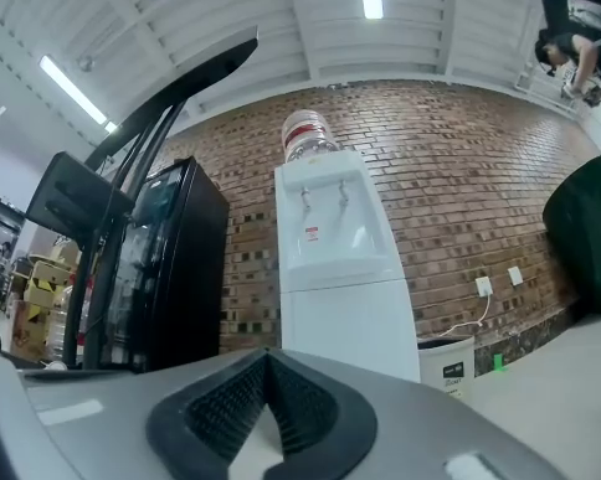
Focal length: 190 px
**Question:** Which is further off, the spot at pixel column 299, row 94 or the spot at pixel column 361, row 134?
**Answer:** Probably the spot at pixel column 299, row 94.

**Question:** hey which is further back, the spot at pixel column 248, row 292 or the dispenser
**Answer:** Looks like the spot at pixel column 248, row 292.

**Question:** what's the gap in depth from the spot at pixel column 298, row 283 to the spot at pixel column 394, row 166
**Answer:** 24.3 inches behind.

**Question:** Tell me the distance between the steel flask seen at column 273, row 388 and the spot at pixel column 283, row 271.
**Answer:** The camera can't see the steel flask from here.

